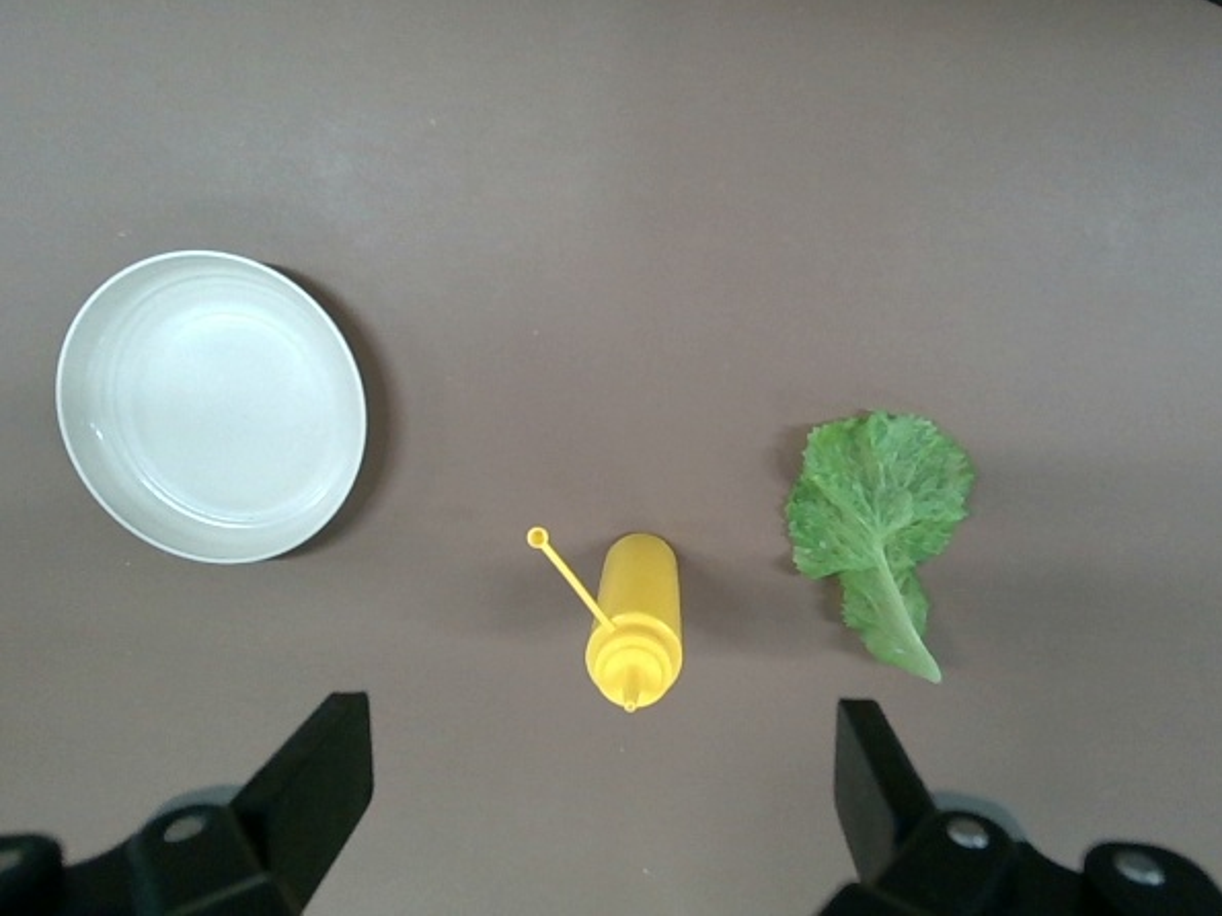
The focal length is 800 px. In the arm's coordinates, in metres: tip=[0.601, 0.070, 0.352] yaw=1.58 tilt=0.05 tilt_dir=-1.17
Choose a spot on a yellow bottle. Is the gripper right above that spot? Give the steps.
Yellow bottle: at (637, 650)
Spot straight below the gripper: (664, 445)
Offset right in the picture ≈ -0.010 m
Offset up in the picture ≈ -0.076 m
Picture right, in the arm's axes = (cos(yaw), sin(yaw)) = (cos(1.58), sin(1.58)) = (-0.009, 1.000)
Picture up, in the arm's axes = (-sin(yaw), cos(yaw)) = (-1.000, -0.009)
Move = offset right × picture right + offset up × picture up = -0.010 × (-0.009, 1.000) + (-0.076) × (-1.000, -0.009) = (0.076, -0.009) m
Goal = tip + move = (0.601, 0.070) + (0.076, -0.009) = (0.677, 0.061) m
Distance to move = √(0.076² + (-0.009)²) = 0.077 m
Lined up (within 0.02 m)? 0.077 ≥ 0.02, so no
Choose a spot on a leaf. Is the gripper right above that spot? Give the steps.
Leaf: at (877, 500)
Spot straight below the gripper: (664, 445)
Offset right in the picture ≈ 0.133 m
Offset up in the picture ≈ -0.032 m
Picture right, in the arm's axes = (cos(yaw), sin(yaw)) = (cos(1.58), sin(1.58)) = (-0.009, 1.000)
Picture up, in the arm's axes = (-sin(yaw), cos(yaw)) = (-1.000, -0.009)
Move = offset right × picture right + offset up × picture up = 0.133 × (-0.009, 1.000) + (-0.032) × (-1.000, -0.009) = (0.031, 0.133) m
Goal = tip + move = (0.601, 0.070) + (0.031, 0.133) = (0.632, 0.203) m
Distance to move = √(0.031² + 0.133²) = 0.137 m
Lined up (within 0.02 m)? 0.137 ≥ 0.02, so no
